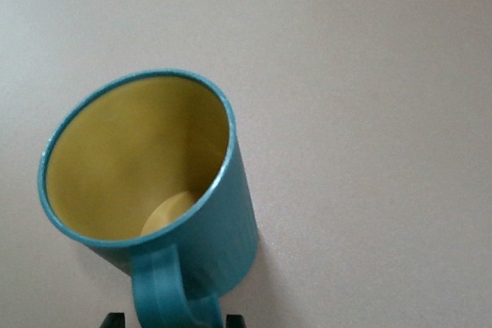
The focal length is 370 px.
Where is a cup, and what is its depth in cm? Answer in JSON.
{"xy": [143, 180], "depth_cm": 20.9}
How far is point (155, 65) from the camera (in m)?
0.311
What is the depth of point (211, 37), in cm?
31.0
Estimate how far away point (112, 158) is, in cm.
18.3
